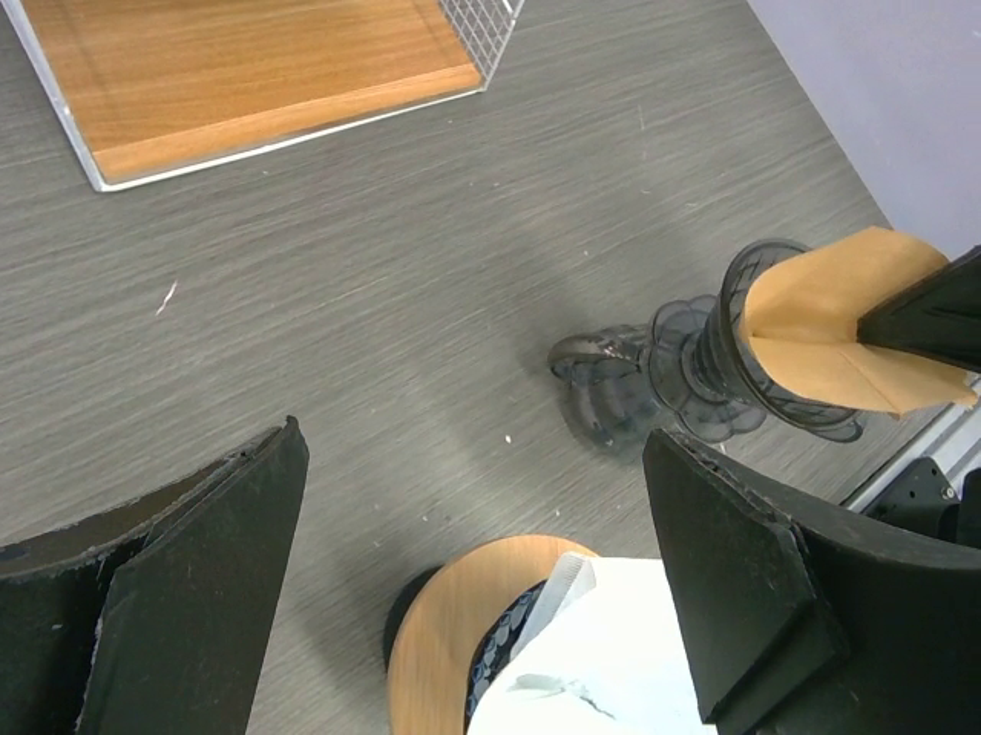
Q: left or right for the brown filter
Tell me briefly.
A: Pretty sure it's right.
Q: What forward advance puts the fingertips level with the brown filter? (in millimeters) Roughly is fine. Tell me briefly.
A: Roughly 136 millimeters ahead of the tips.
